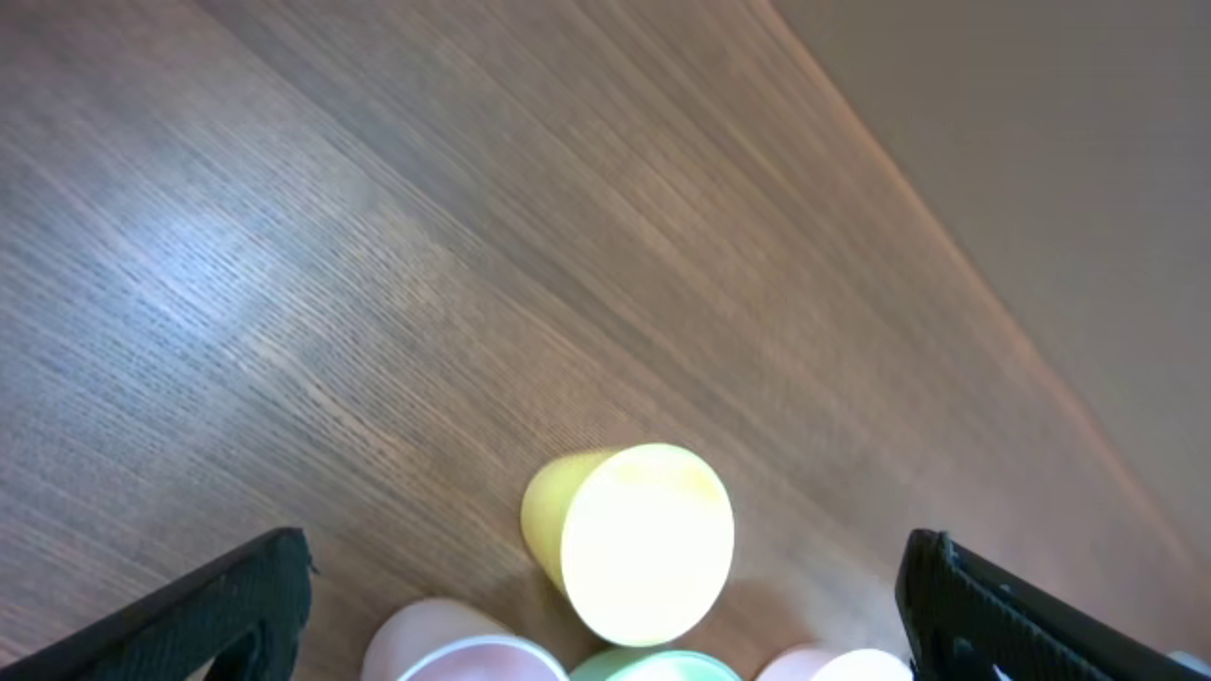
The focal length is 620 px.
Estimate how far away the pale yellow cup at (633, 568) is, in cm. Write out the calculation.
Actual size ≈ 7.5 cm
Opposite edges: (618, 450), (643, 645)
Size in pixels = √((643 − 618)² + (645 − 450)²) = 197 px
Distance from the camera = focal length × actual size ÷ size in pixels = 620 × 7.5 ÷ 197 = 23.6 cm
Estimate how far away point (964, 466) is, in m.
0.450
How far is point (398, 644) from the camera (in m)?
0.229
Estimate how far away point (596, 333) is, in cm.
33.0
